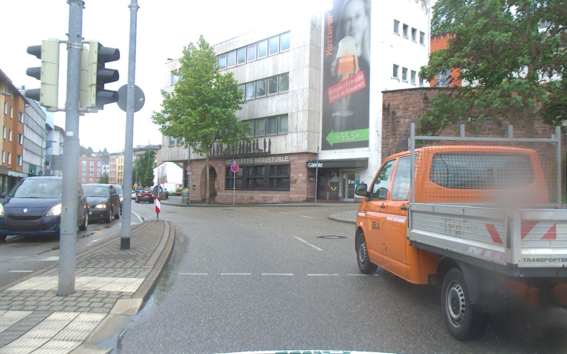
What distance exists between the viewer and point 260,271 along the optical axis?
8.49m

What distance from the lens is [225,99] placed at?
39671 millimetres

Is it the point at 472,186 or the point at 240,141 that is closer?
the point at 472,186

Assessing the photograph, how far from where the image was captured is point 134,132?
33.1ft

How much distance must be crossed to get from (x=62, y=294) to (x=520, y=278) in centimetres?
544

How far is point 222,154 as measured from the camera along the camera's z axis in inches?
1811

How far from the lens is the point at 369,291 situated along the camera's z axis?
6.93m

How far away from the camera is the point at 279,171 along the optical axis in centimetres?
4081

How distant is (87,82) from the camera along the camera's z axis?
6361 millimetres

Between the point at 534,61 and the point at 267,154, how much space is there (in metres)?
25.3

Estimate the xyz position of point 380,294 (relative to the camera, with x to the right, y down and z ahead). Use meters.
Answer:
(1.32, 1.63, 6.77)

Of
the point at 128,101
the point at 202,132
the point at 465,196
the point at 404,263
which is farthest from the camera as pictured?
the point at 202,132

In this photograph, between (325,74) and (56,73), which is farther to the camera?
(325,74)

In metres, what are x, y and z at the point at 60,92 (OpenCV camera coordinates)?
(-2.92, -1.00, 6.12)

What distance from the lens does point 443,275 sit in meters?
5.29

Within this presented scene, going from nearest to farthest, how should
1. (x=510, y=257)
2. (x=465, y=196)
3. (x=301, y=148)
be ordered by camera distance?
(x=510, y=257) < (x=465, y=196) < (x=301, y=148)

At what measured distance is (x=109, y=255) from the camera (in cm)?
957

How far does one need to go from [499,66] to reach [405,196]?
16.6m

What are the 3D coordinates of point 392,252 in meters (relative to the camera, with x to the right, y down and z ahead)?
(1.44, 1.04, 6.63)

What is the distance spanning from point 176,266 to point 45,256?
3.57 m

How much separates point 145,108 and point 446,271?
7354mm

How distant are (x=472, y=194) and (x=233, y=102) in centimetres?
3694

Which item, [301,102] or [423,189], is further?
[301,102]
